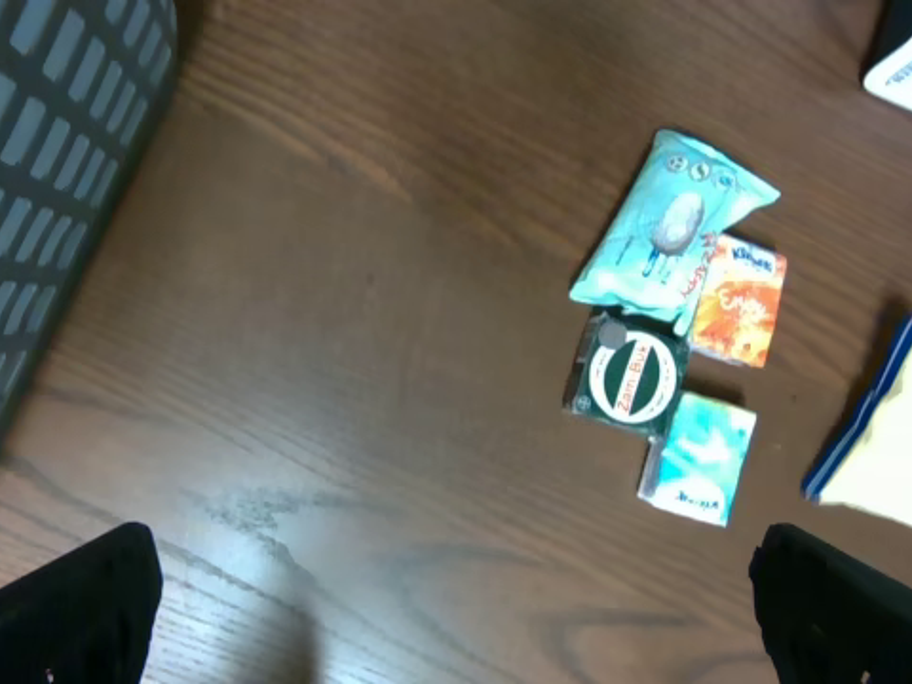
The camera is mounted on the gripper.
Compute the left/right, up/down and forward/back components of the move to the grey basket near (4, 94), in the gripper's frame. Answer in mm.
left 152 millimeters, up 57 millimeters, forward 153 millimeters

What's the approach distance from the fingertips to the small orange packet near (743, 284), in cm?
28.7 centimeters

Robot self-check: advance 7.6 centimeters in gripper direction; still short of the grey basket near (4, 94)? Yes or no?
yes

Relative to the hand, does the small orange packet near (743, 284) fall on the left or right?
right

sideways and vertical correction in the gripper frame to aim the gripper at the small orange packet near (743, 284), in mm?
right 181 millimeters, down 63 millimeters

